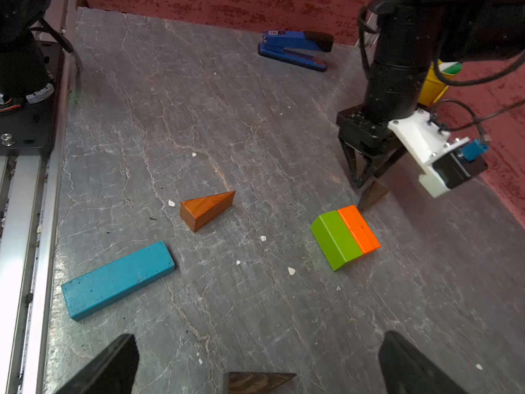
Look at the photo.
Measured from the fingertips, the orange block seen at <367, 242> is 26 cm away.
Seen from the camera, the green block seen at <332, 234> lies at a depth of 31 cm.
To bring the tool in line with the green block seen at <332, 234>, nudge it right.
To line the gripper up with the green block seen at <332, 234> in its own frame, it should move 9 cm to the right and 8 cm down.
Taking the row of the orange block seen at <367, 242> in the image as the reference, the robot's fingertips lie below it.
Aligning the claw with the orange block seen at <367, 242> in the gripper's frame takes 13 cm to the right and 9 cm down.
